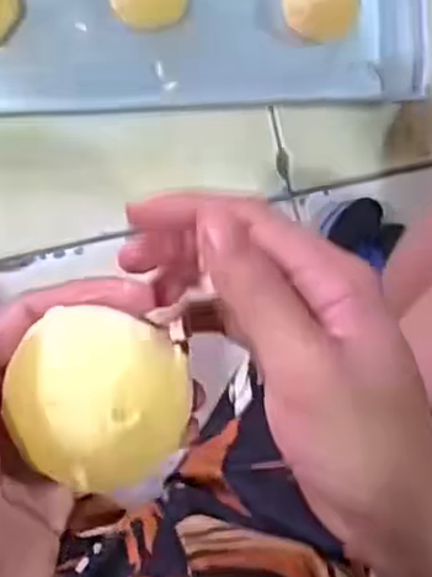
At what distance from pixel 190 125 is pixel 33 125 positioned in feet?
0.41

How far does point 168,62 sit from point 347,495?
1.497 feet

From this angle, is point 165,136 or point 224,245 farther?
point 165,136

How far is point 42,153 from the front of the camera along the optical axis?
62.0 cm

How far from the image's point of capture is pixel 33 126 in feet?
2.04

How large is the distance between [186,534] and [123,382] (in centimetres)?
16.5

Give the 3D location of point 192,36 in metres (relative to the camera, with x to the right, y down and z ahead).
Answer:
(-0.019, -0.204, 0.639)

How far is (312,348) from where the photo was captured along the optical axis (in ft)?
0.84

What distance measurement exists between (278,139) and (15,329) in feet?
1.45

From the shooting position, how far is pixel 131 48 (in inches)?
24.86

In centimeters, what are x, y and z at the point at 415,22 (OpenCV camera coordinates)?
(16.7, -22.3, 66.9)

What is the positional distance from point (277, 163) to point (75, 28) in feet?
0.65

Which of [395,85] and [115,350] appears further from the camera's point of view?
[395,85]

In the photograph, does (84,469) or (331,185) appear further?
(331,185)

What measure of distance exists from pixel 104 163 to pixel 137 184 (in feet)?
0.10

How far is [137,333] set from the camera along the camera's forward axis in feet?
0.85

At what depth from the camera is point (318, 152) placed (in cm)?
67.3

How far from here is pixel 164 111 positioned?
2.116ft

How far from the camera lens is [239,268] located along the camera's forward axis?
0.853ft

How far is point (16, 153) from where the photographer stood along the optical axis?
2.020 feet

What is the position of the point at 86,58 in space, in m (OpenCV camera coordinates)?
(-0.103, -0.183, 0.627)
